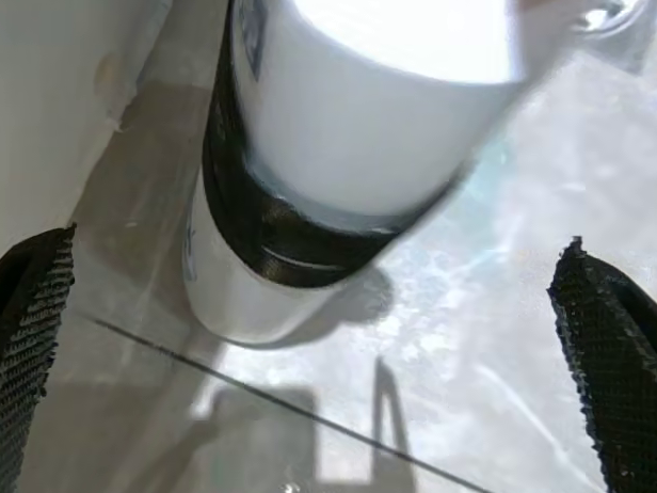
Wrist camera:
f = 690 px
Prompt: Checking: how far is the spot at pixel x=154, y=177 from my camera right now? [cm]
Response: roughly 33.9 centimeters

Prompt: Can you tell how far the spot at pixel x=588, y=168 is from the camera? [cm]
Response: roughly 40.0 centimeters

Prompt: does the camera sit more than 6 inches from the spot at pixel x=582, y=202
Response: yep

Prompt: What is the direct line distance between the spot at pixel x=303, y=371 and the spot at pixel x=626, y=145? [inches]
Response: roughly 8.9 inches

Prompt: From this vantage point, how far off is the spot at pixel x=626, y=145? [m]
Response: roughly 0.409 meters

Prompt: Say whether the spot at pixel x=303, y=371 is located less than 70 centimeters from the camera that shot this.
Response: yep

